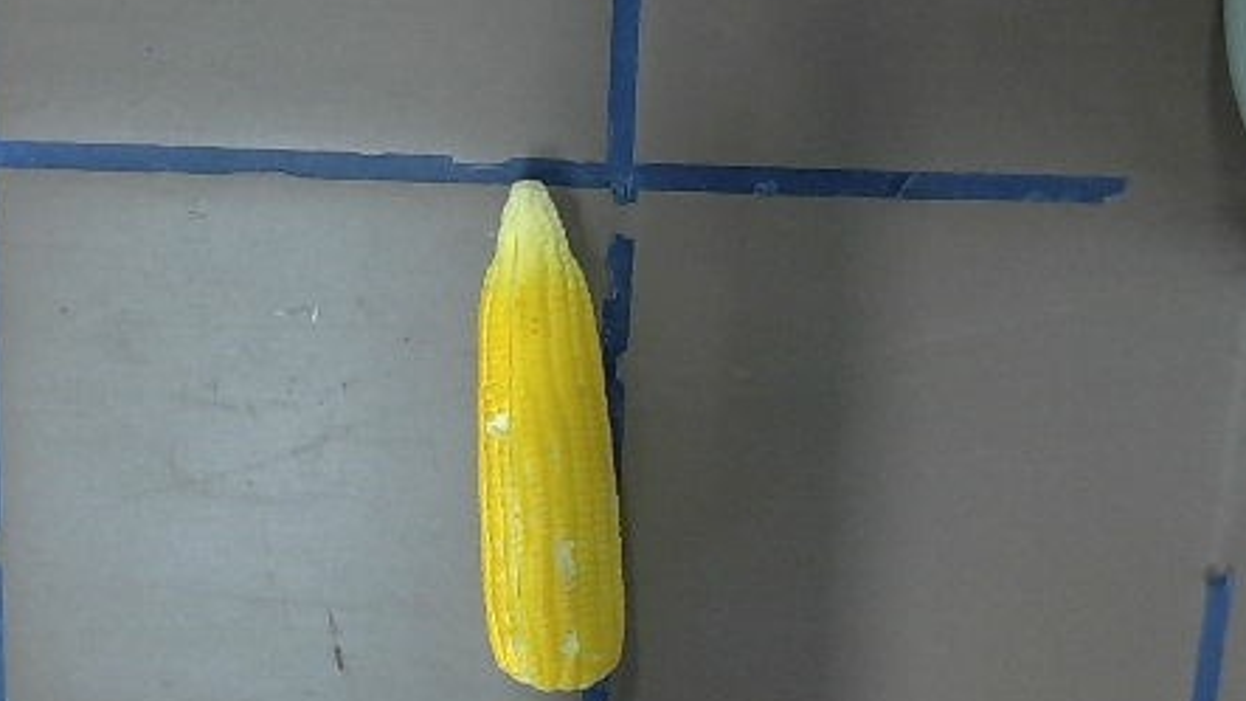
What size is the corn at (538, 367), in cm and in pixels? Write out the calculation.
Physical size ≈ 18.0 cm
Edges: (526, 184), (560, 687)
Apparent size = √((560 - 526)² + (687 - 184)²) = 504 px
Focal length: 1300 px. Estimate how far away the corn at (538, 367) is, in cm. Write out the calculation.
Distance = focal length × physical size / apparent size = 1300 × 18.0 / 504 = 46.4 cm
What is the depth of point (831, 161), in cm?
47.7
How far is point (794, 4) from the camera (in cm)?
46.6
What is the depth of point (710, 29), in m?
0.469
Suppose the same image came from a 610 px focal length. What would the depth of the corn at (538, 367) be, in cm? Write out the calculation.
Distance = focal length × physical size / apparent size = 610 × 18.0 / 504 = 21.8 cm
